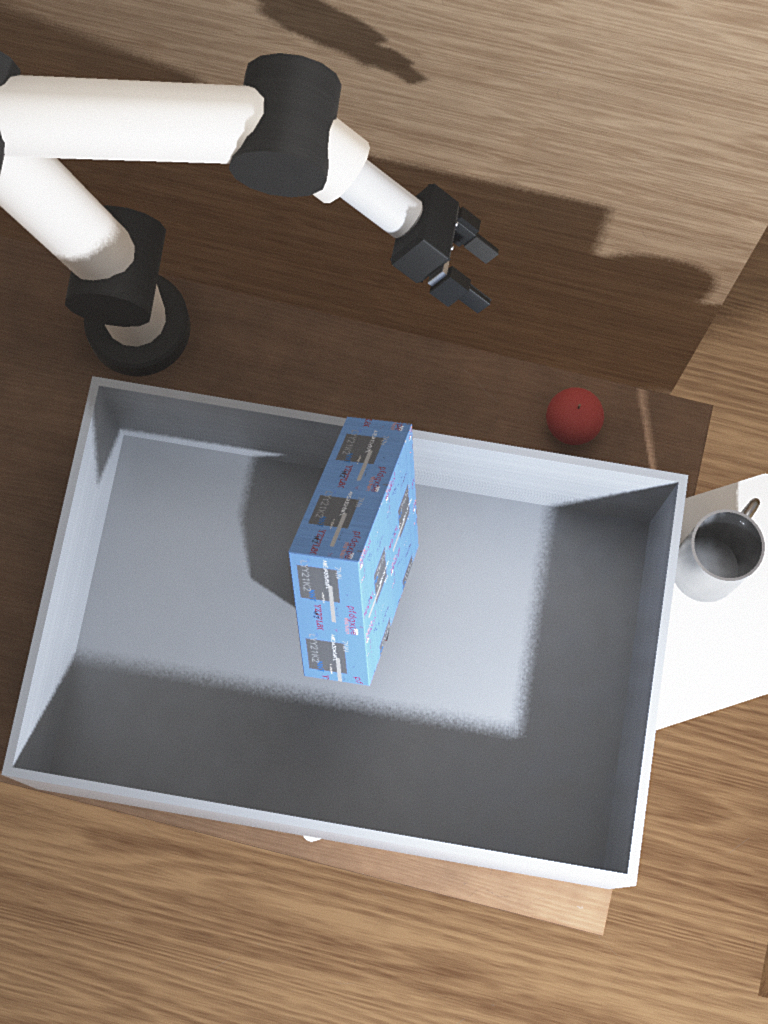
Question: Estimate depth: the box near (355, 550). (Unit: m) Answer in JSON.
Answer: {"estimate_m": 1.39}

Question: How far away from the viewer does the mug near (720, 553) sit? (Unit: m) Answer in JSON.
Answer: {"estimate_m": 1.73}

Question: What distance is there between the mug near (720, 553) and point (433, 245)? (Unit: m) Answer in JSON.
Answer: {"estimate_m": 0.51}

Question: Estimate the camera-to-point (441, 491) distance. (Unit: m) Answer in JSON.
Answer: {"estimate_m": 1.75}

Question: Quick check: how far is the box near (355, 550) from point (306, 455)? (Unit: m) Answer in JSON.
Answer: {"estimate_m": 0.34}

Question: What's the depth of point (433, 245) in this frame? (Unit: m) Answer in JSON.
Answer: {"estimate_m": 1.46}

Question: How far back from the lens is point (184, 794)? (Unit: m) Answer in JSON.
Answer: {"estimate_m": 1.66}

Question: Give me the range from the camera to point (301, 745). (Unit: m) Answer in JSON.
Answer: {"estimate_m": 1.68}

